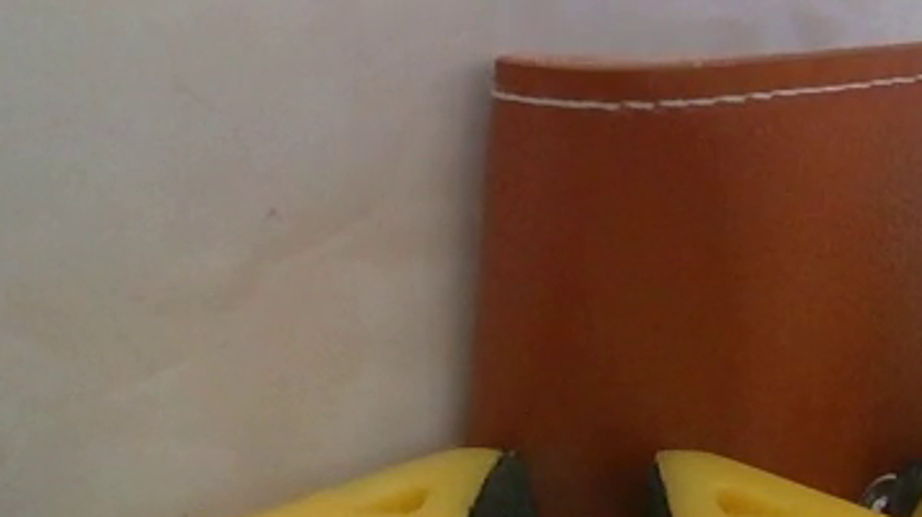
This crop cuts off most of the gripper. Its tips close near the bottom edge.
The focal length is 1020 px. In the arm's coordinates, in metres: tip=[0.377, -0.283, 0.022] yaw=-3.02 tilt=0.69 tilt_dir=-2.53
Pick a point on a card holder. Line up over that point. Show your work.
Card holder: pixel (773, 248)
Spot straight below the gripper: (571, 496)
Gap right in the picture ≈ 0.019 m
Gap up in the picture ≈ 0.023 m
Picture right, in the arm's axes = (cos(yaw), sin(yaw)) = (cos(-3.02), sin(-3.02)) = (-0.993, -0.121)
Picture up, in the arm's axes = (-sin(yaw), cos(yaw)) = (0.121, -0.993)
Move = gap right × picture right + gap up × picture up = 0.019 × (-0.993, -0.121) + 0.023 × (0.121, -0.993) = (-0.016, -0.025) m
Target = tip + move = (0.377, -0.283) + (-0.016, -0.025) = (0.361, -0.308) m
Distance to move = √((-0.016)² + (-0.025)²) = 0.030 m
Lined up already (within 0.02 m)? 0.030 ≥ 0.02, so no
